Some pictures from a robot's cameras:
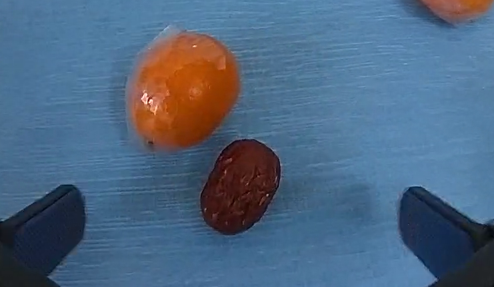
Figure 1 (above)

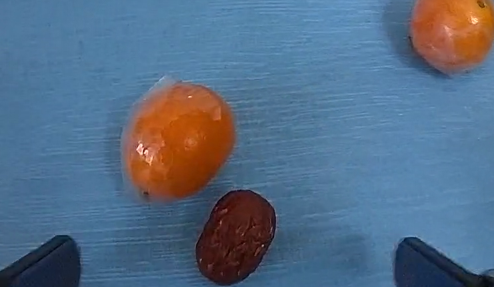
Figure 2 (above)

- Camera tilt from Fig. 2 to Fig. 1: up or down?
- Down.
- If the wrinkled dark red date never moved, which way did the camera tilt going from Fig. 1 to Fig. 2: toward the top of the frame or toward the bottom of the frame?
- Toward the top of the frame.
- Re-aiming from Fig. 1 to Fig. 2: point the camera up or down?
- Up.
